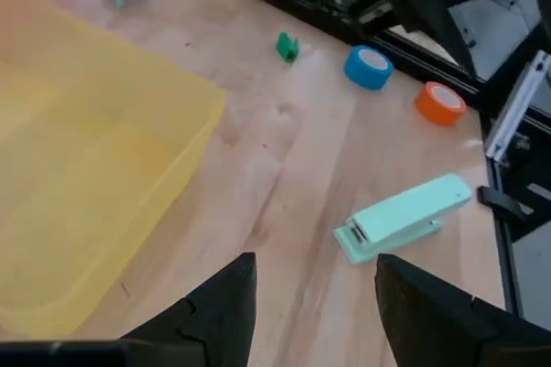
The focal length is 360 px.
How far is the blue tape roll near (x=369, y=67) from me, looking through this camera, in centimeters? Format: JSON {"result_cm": 44.7}
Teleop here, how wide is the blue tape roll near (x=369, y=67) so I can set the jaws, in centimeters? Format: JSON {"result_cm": 5.7}
